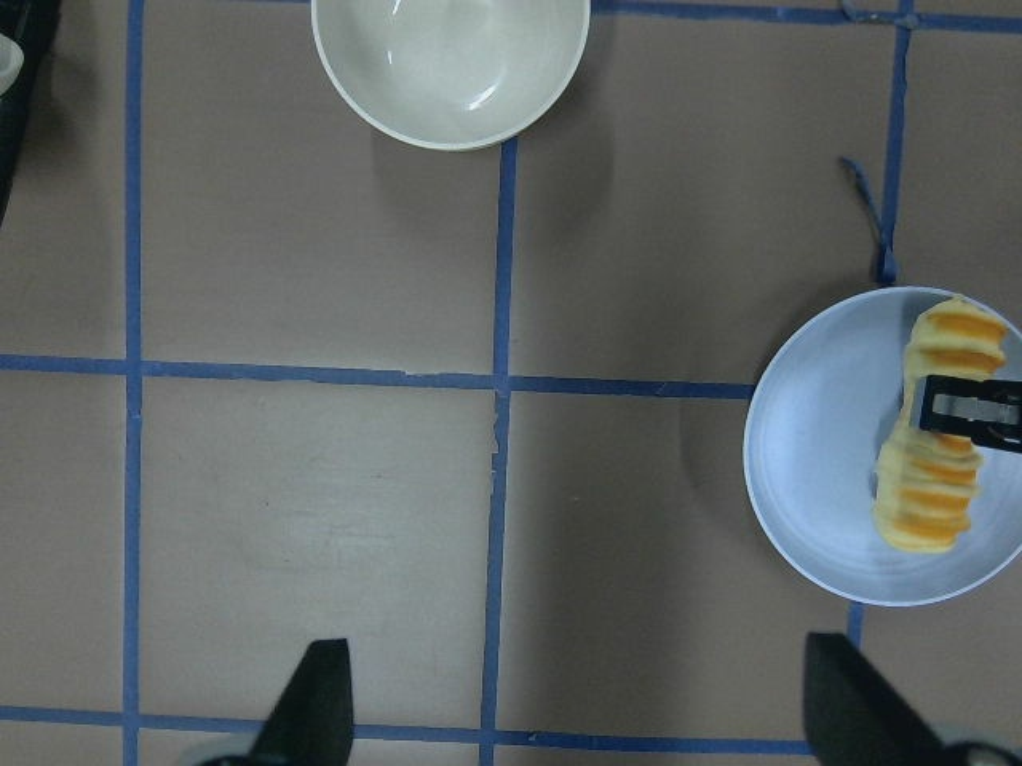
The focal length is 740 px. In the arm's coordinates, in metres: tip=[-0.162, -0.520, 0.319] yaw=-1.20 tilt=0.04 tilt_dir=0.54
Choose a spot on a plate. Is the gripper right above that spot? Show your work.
Plate: at (824, 406)
Where the gripper would land: (538, 441)
Offset right in the image ≈ 0.186 m
Offset up in the image ≈ 0.022 m
Image right, in the arm's axes = (cos(yaw), sin(yaw)) = (cos(-1.20), sin(-1.20)) = (0.362, -0.932)
Image up, in the arm's axes = (-sin(yaw), cos(yaw)) = (0.932, 0.362)
Move = offset right · image right + offset up · image up = 0.186 · (0.362, -0.932) + 0.022 · (0.932, 0.362) = (0.088, -0.165) m
New position = tip + move = (-0.162, -0.520) + (0.088, -0.165) = (-0.074, -0.685) m
Distance to move = √(0.088² + (-0.165)²) = 0.187 m
Lined up (within 0.02 m)? 0.187 ≥ 0.02, so no
